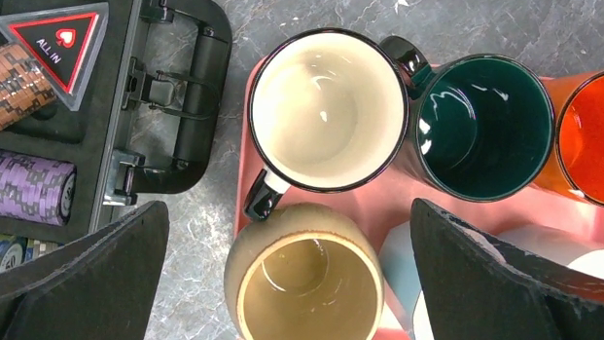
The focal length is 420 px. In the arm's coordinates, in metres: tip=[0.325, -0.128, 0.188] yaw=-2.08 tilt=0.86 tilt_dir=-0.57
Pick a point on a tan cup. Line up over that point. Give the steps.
Tan cup: at (302, 279)
Spot straight below the gripper: (277, 185)
Error right in the picture ≈ 0.021 m
Error up in the picture ≈ -0.076 m
Picture right, in the arm's axes = (cos(yaw), sin(yaw)) = (cos(-2.08), sin(-2.08)) = (-0.487, -0.873)
Picture up, in the arm's axes = (-sin(yaw), cos(yaw)) = (0.873, -0.487)
Move = error right × picture right + error up × picture up = 0.021 × (-0.487, -0.873) + (-0.076) × (0.873, -0.487) = (-0.077, 0.019) m
New position = tip + move = (0.325, -0.128) + (-0.077, 0.019) = (0.248, -0.109) m
Distance to move = √((-0.077)² + 0.019²) = 0.079 m
Already lined up (within 0.02 m)? 0.079 ≥ 0.02, so no
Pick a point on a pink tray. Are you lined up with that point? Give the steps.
Pink tray: at (375, 204)
Spot straight below the gripper: (277, 185)
Error right in the picture ≈ 0.081 m
Error up in the picture ≈ -0.022 m
Picture right, in the arm's axes = (cos(yaw), sin(yaw)) = (cos(-2.08), sin(-2.08)) = (-0.487, -0.873)
Picture up, in the arm's axes = (-sin(yaw), cos(yaw)) = (0.873, -0.487)
Move = error right × picture right + error up × picture up = 0.081 × (-0.487, -0.873) + (-0.022) × (0.873, -0.487) = (-0.059, -0.060) m
New position = tip + move = (0.325, -0.128) + (-0.059, -0.060) = (0.266, -0.188) m
Distance to move = √((-0.059)² + (-0.060)²) = 0.084 m
Lined up (within 0.02 m)? 0.084 ≥ 0.02, so no
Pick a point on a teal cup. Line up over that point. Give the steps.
Teal cup: at (476, 147)
Spot straight below the gripper: (277, 185)
Error right in the picture ≈ 0.155 m
Error up in the picture ≈ 0.021 m
Picture right, in the arm's axes = (cos(yaw), sin(yaw)) = (cos(-2.08), sin(-2.08)) = (-0.487, -0.873)
Picture up, in the arm's axes = (-sin(yaw), cos(yaw)) = (0.873, -0.487)
Move = error right × picture right + error up × picture up = 0.155 × (-0.487, -0.873) + 0.021 × (0.873, -0.487) = (-0.057, -0.146) m
New position = tip + move = (0.325, -0.128) + (-0.057, -0.146) = (0.268, -0.274) m
Distance to move = √((-0.057)² + (-0.146)²) = 0.157 m
Already lined up (within 0.02 m)? 0.157 ≥ 0.02, so no
